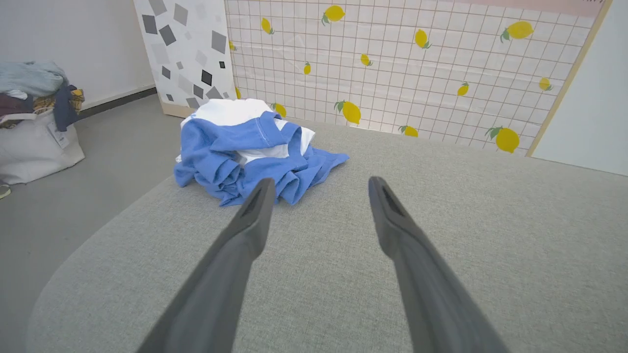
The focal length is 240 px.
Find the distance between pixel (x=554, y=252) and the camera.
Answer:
9.5in.
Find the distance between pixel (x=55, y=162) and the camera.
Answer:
35.5in.
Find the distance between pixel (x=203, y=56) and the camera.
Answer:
43.3in.
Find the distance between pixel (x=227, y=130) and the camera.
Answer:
11.8in.
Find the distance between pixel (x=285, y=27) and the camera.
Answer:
36.2in.
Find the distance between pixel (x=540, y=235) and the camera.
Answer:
10.2in.
